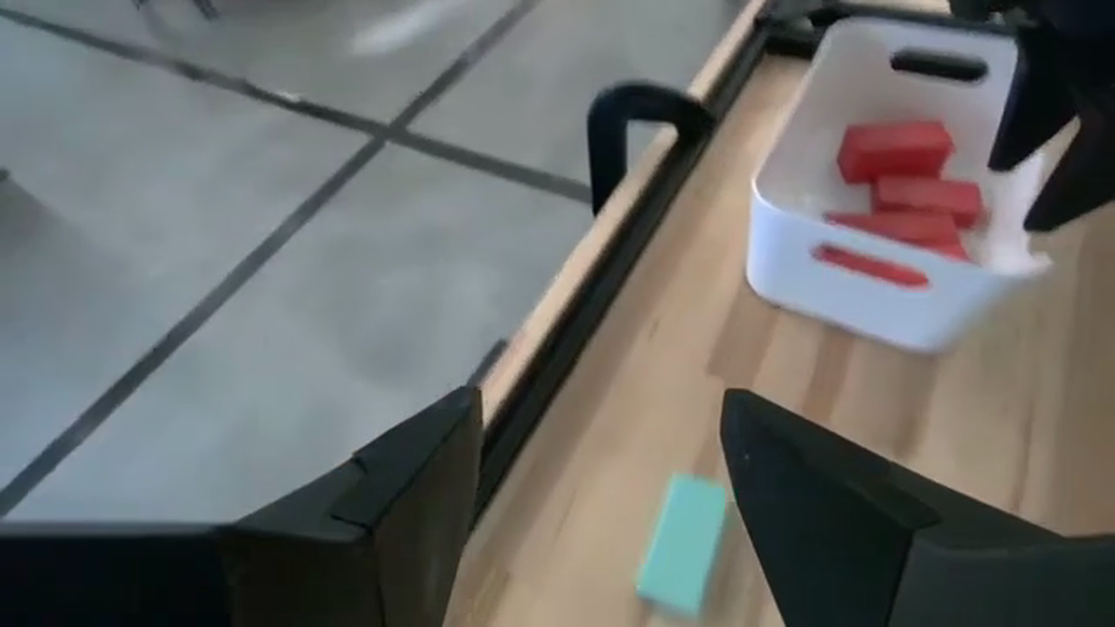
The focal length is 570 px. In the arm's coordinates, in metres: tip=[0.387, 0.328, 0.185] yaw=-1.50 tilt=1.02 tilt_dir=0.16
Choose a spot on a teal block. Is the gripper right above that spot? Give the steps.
Teal block: pixel (680, 563)
Going straight down, the gripper lands at: (645, 615)
Offset right in the picture ≈ 0.018 m
Offset up in the picture ≈ 0.018 m
Picture right, in the arm's axes = (cos(yaw), sin(yaw)) = (cos(-1.50), sin(-1.50)) = (0.071, -0.997)
Picture up, in the arm's axes = (-sin(yaw), cos(yaw)) = (0.997, 0.071)
Move = offset right × picture right + offset up × picture up = 0.018 × (0.071, -0.997) + 0.018 × (0.997, 0.071) = (0.019, -0.017) m
New position = tip + move = (0.387, 0.328) + (0.019, -0.017) = (0.406, 0.311) m
Distance to move = √(0.019² + (-0.017)²) = 0.025 m
Lined up (within 0.02 m)? 0.025 ≥ 0.02, so no
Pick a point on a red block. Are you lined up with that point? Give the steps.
Red block: pixel (896, 148)
Going straight down, the gripper lands at: (645, 615)
Offset right in the picture ≈ 0.191 m
Offset up in the picture ≈ 0.266 m
Picture right, in the arm's axes = (cos(yaw), sin(yaw)) = (cos(-1.50), sin(-1.50)) = (0.071, -0.997)
Picture up, in the arm's axes = (-sin(yaw), cos(yaw)) = (0.997, 0.071)
Move = offset right × picture right + offset up × picture up = 0.191 × (0.071, -0.997) + 0.266 × (0.997, 0.071) = (0.279, -0.172) m
New position = tip + move = (0.387, 0.328) + (0.279, -0.172) = (0.666, 0.156) m
Distance to move = √(0.279² + (-0.172)²) = 0.328 m
Lined up (within 0.02 m)? 0.328 ≥ 0.02, so no
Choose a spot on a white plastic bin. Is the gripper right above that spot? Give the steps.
White plastic bin: pixel (858, 93)
Going straight down, the gripper lands at: (645, 615)
Offset right in the picture ≈ 0.180 m
Offset up in the picture ≈ 0.318 m
Picture right, in the arm's axes = (cos(yaw), sin(yaw)) = (cos(-1.50), sin(-1.50)) = (0.071, -0.997)
Picture up, in the arm's axes = (-sin(yaw), cos(yaw)) = (0.997, 0.071)
Move = offset right × picture right + offset up × picture up = 0.180 × (0.071, -0.997) + 0.318 × (0.997, 0.071) = (0.330, -0.157) m
New position = tip + move = (0.387, 0.328) + (0.330, -0.157) = (0.717, 0.171) m
Distance to move = √(0.330² + (-0.157)²) = 0.365 m
Lined up (within 0.02 m)? 0.365 ≥ 0.02, so no
